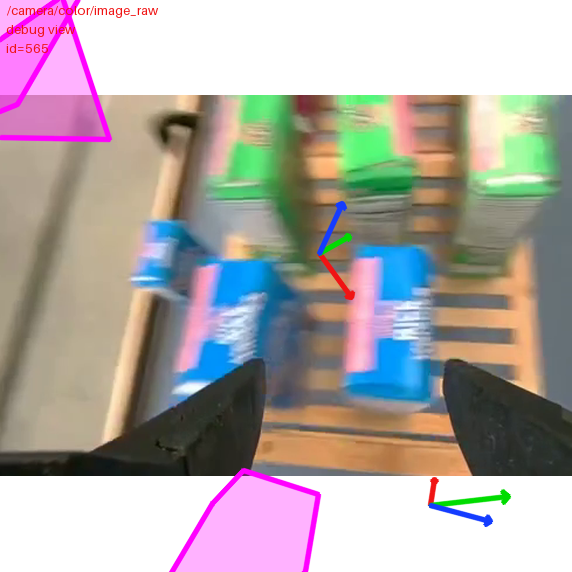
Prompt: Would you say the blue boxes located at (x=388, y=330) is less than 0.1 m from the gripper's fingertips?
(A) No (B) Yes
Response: B

